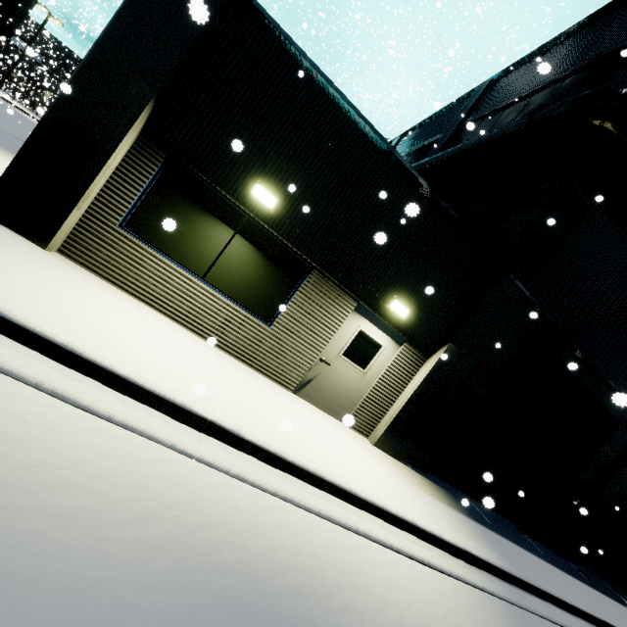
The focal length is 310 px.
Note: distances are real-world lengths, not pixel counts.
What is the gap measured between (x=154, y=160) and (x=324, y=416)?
5.64 m

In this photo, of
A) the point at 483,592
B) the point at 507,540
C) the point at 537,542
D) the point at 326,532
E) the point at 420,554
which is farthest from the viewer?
the point at 537,542

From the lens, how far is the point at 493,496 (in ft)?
30.2

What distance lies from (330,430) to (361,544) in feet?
7.54

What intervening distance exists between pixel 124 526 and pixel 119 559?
0.24m

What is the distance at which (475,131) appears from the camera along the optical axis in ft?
43.3

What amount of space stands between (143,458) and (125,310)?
8.82 feet

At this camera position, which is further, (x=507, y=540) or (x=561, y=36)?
(x=561, y=36)

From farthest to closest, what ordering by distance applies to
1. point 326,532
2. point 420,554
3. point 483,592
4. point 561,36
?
point 561,36 → point 483,592 → point 420,554 → point 326,532

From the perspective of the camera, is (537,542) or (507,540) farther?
(537,542)

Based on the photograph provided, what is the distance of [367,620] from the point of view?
112 inches

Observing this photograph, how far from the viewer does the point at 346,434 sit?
6.51 metres

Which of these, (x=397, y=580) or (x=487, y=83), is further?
(x=487, y=83)

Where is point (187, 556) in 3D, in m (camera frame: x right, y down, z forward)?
(-0.92, 1.78, 2.29)

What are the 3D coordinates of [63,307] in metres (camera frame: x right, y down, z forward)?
(-2.91, -0.07, 3.65)

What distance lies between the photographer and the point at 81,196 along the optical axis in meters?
4.73

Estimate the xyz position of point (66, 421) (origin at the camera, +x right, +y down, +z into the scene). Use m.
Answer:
(-2.08, 0.91, 2.63)

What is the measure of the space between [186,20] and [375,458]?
809 centimetres

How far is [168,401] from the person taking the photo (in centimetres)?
343

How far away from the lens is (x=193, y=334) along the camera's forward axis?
19.0 ft

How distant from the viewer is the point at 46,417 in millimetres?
2539

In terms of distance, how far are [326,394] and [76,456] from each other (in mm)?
4925

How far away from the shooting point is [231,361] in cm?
582
